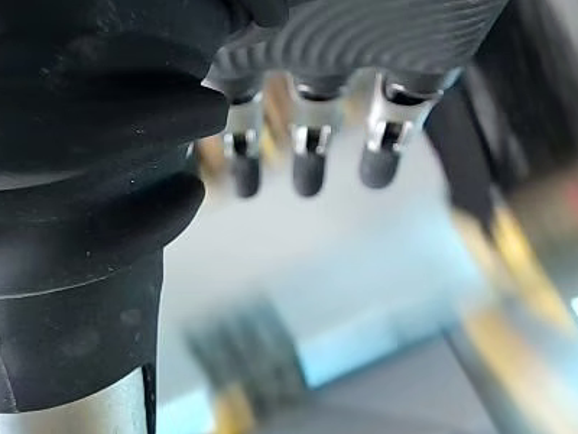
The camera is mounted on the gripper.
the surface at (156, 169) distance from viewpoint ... 7.3 cm
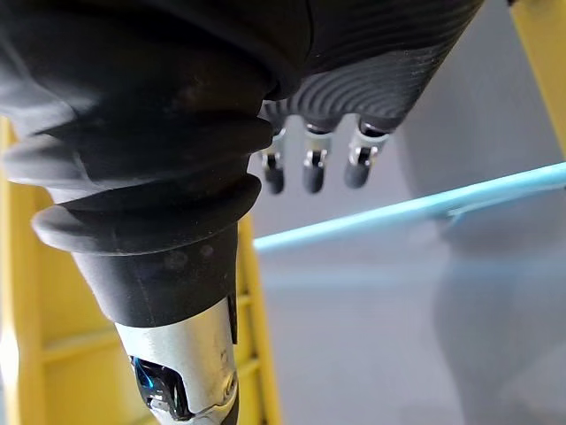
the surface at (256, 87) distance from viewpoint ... 7.0 cm
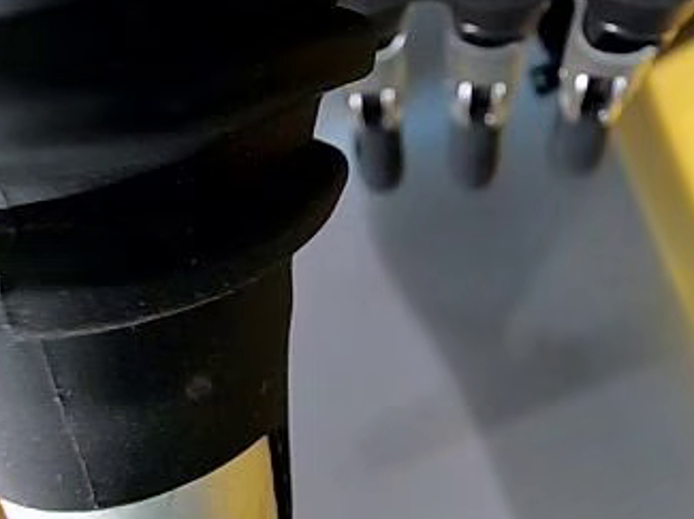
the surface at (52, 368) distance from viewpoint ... 7.6 cm
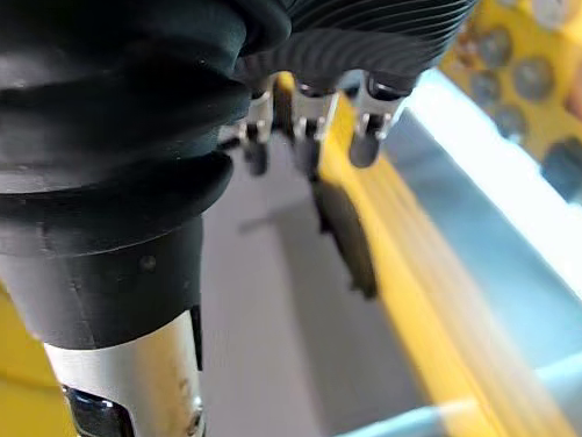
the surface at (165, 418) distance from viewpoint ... 9.3 cm
